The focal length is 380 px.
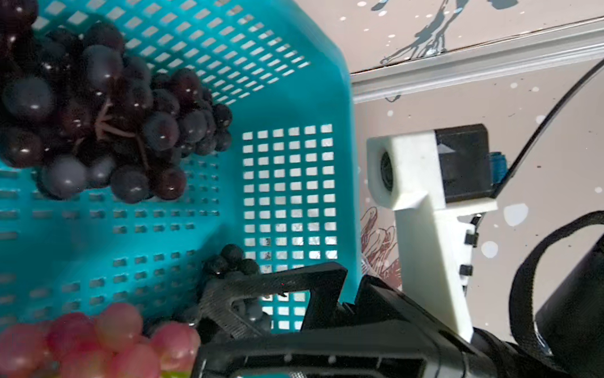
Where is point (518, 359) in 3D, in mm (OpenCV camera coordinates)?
(102, 76, 184)

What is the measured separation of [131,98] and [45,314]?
0.11 meters

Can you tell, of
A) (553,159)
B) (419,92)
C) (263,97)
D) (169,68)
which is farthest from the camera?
(419,92)

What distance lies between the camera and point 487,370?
0.14m

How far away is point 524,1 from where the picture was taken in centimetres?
48.6

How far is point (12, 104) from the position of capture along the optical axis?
0.470 feet

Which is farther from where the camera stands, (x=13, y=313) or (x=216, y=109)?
(x=216, y=109)

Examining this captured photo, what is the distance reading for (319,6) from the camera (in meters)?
0.46

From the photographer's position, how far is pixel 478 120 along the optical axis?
0.62 meters

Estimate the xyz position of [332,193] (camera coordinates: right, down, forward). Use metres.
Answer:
(0.024, 0.004, 0.303)

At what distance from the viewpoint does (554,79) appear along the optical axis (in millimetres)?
575

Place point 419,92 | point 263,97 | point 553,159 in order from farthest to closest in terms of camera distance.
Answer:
1. point 419,92
2. point 553,159
3. point 263,97

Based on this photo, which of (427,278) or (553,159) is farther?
(553,159)

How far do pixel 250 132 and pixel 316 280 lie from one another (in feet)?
0.50

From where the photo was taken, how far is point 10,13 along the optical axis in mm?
141

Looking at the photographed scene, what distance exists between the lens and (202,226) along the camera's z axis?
28.9 centimetres

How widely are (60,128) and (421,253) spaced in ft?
0.55

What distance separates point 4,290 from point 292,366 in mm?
139

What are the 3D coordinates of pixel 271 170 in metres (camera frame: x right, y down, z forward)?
(-0.025, -0.014, 0.316)

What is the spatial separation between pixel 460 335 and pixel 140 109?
0.17 metres

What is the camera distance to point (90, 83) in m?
0.16

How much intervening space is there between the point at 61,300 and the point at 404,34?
0.52 metres
